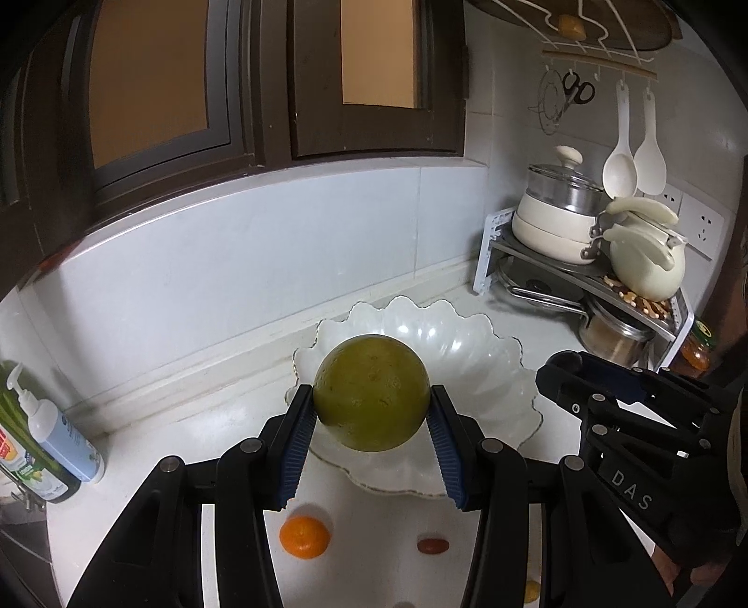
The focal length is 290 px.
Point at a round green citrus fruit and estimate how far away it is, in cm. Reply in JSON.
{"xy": [372, 393], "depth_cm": 9.7}
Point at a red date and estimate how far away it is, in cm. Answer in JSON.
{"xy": [433, 545], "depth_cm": 19.9}
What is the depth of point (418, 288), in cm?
50.9
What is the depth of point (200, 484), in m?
0.061
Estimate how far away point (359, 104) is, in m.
0.351
